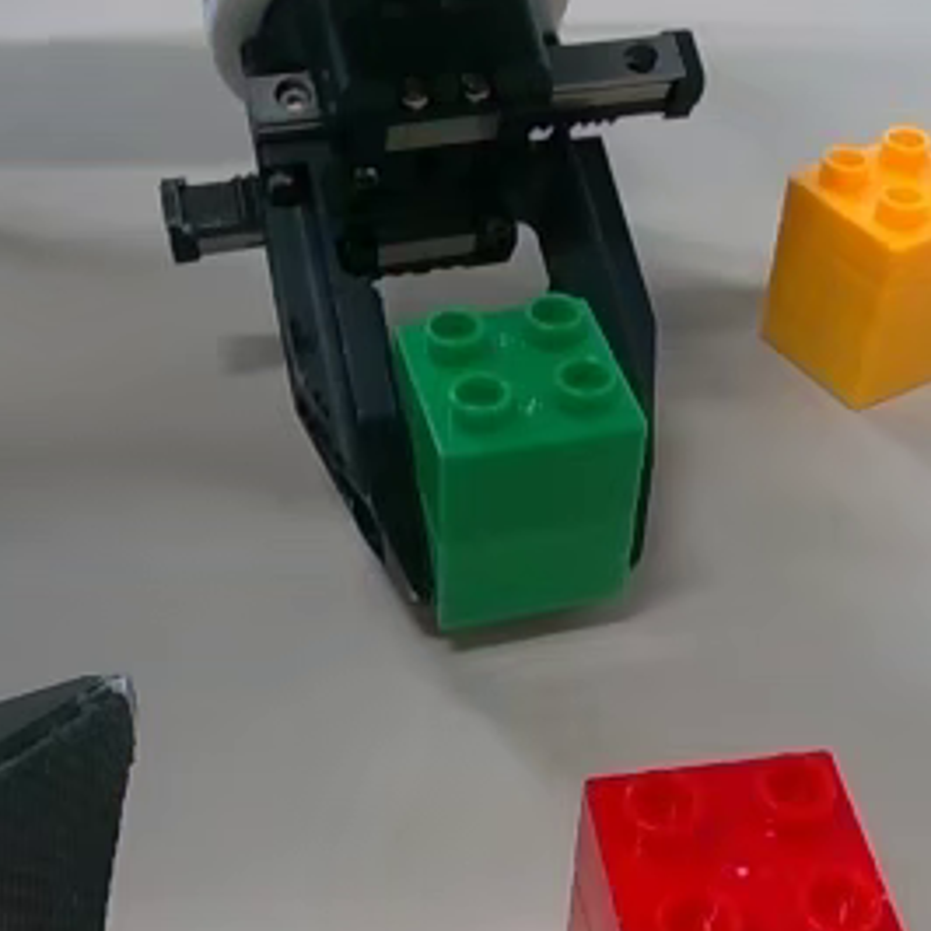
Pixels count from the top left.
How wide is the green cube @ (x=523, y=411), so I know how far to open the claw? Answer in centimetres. 3.2
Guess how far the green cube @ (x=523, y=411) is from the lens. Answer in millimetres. 194
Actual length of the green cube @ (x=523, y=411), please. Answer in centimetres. 4.6
